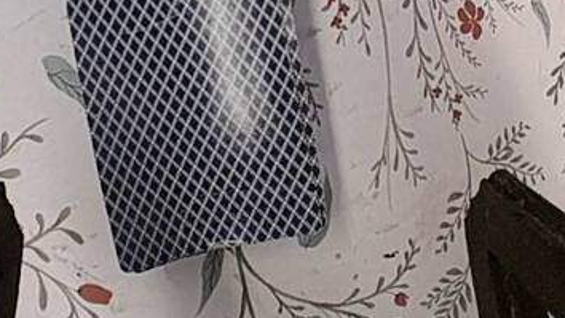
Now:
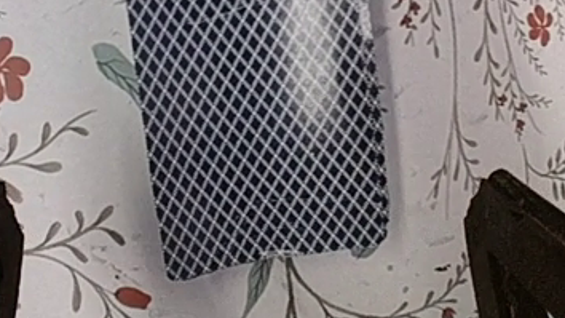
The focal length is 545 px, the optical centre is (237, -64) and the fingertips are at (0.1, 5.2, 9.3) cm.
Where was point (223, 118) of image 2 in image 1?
[163, 119]
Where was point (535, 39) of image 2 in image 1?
[467, 32]
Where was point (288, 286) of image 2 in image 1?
[240, 277]
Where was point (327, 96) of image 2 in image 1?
[258, 94]
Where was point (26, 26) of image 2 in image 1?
out of view
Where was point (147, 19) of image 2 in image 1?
[88, 31]
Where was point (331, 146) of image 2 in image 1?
[265, 141]
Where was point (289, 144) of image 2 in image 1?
[226, 141]
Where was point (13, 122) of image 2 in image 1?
out of view
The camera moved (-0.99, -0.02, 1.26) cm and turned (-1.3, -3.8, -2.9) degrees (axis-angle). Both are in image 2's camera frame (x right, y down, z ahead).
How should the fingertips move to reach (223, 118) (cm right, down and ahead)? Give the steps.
Match in image 1: (163, 119)
Lens distortion: too large to triangulate
Depth ≈ 13.7 cm
Right of the camera ≈ -0.3 cm
Down from the camera ≈ 4.8 cm
Offset = (right, down, depth) - fingertips = (-0.3, 4.8, 13.7) - (0.1, 5.2, 9.3) = (-0.4, -0.4, 4.4) cm
Would closing now pinch that exact spot? no
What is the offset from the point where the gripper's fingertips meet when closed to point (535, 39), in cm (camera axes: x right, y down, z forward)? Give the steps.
Match in image 1: (467, 32)
Lens distortion: too large to triangulate
Depth ≈ 17.7 cm
Right of the camera ≈ 11.0 cm
Down from the camera ≈ 3.8 cm
Offset = (right, down, depth) - fingertips = (11.0, 3.8, 17.7) - (0.1, 5.2, 9.3) = (10.9, -1.4, 8.4) cm
Would closing now pinch that exact spot? no
